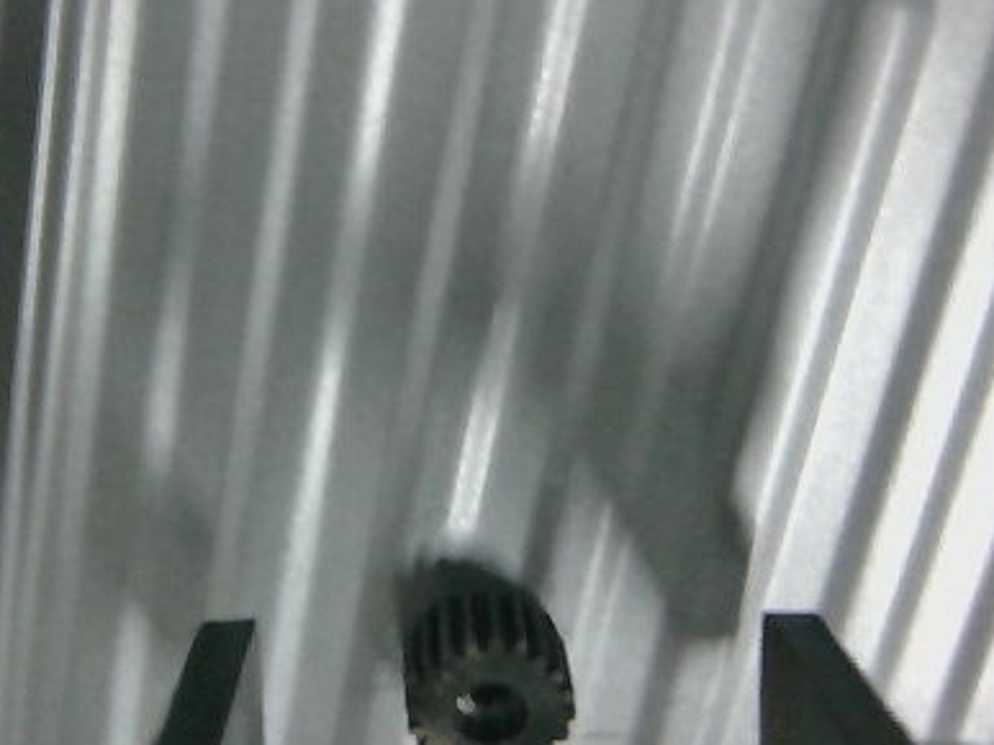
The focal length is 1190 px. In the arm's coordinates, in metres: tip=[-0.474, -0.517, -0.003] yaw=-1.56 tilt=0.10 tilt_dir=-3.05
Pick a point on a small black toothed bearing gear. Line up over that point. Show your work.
Small black toothed bearing gear: pixel (484, 658)
Spot straight below the gripper: (506, 671)
Gap right in the picture ≈ -0.004 m
Gap up in the picture ≈ 0.009 m
Picture right, in the arm's axes = (cos(yaw), sin(yaw)) = (cos(-1.56), sin(-1.56)) = (0.011, -1.000)
Picture up, in the arm's axes = (-sin(yaw), cos(yaw)) = (1.000, 0.011)
Move = gap right · picture right + gap up · picture up = -0.004 · (0.011, -1.000) + 0.009 · (1.000, 0.011) = (0.009, 0.004) m
Goal = tip + move = (-0.474, -0.517) + (0.009, 0.004) = (-0.465, -0.513) m
Distance to move = √(0.009² + 0.004²) = 0.010 m
Already lined up (within 0.02 m)? 0.010 < 0.02, so yes
